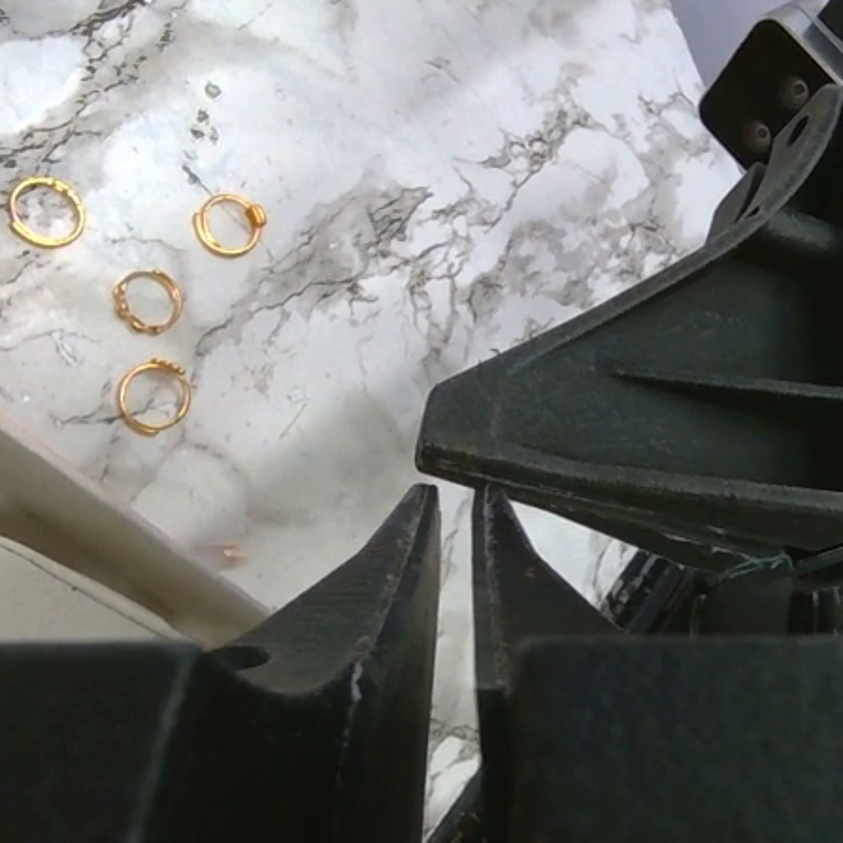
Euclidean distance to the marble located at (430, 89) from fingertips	27.4 cm.
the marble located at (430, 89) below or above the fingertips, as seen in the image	Above.
